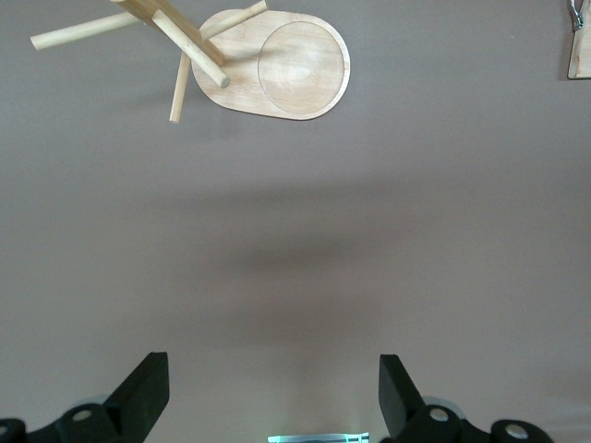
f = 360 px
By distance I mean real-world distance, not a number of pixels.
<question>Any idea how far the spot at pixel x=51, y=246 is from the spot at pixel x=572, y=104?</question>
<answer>0.822 meters</answer>
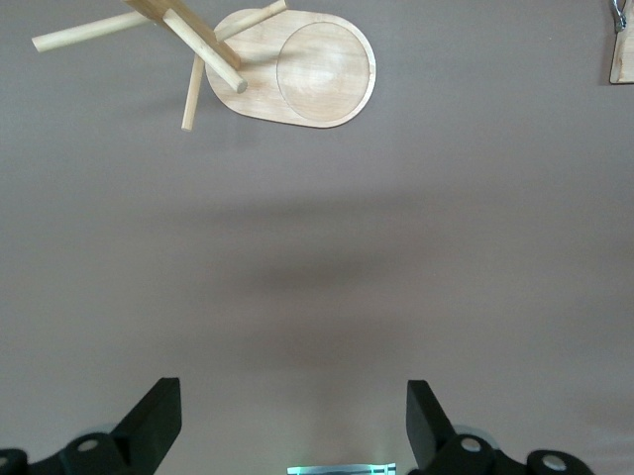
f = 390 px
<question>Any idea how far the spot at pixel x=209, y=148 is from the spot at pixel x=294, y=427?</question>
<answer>0.479 meters</answer>
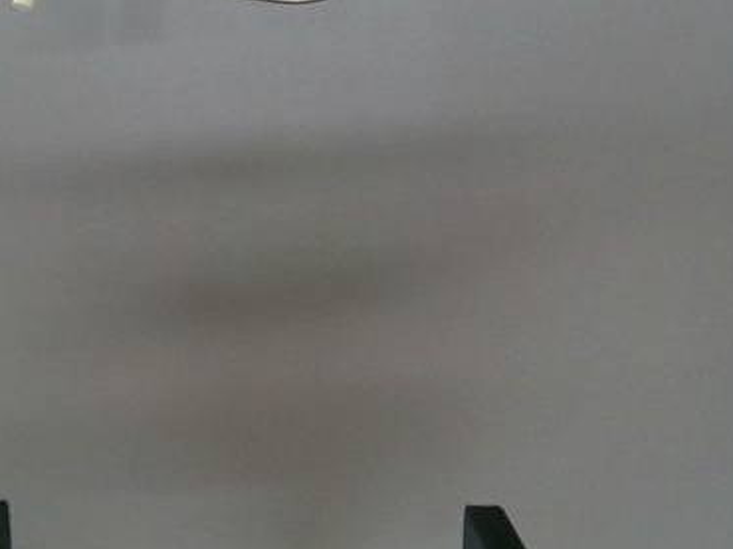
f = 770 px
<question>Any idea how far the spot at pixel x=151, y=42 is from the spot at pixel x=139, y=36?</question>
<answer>0.009 meters</answer>
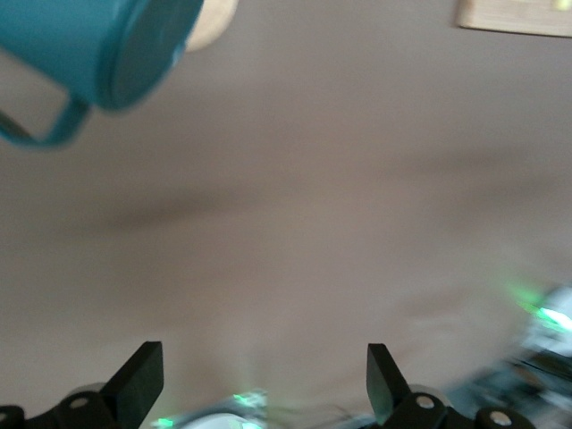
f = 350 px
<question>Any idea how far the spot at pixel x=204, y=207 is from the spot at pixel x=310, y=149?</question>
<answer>0.161 meters</answer>
